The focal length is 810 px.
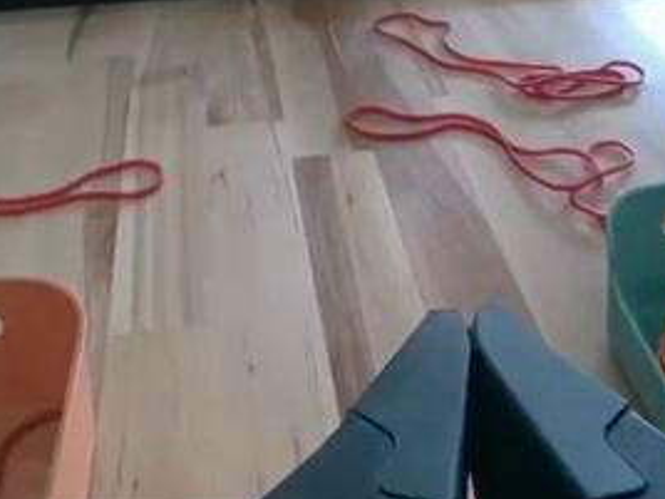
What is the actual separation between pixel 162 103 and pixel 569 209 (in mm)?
242

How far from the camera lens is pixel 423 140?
1.447 ft

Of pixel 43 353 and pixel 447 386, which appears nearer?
pixel 447 386

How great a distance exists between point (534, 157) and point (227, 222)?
0.165 m

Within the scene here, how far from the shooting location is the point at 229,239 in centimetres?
38.4

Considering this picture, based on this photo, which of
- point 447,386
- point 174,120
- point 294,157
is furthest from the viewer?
point 174,120

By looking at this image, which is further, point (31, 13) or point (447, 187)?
point (31, 13)

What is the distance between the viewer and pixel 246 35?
21.33 inches

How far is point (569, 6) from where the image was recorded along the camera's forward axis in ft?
1.867

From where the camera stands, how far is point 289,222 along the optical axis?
0.392 meters

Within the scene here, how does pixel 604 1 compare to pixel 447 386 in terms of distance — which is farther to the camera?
pixel 604 1

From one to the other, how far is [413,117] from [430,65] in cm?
6.5

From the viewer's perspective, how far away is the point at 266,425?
0.995 ft

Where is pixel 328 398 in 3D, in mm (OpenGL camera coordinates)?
(-1, -56, -311)

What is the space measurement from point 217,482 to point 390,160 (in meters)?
0.203

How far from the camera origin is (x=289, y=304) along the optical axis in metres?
0.350

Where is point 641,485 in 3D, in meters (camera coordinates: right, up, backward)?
(0.024, -0.018, -0.061)

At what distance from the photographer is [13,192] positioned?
1.368 ft

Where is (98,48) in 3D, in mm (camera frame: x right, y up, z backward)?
(-152, 132, -533)

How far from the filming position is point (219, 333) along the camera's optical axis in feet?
1.112

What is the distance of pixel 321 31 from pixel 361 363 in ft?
0.971

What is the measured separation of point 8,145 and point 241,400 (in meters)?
0.227

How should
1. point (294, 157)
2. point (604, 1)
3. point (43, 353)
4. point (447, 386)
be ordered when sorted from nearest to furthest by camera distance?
point (447, 386)
point (43, 353)
point (294, 157)
point (604, 1)
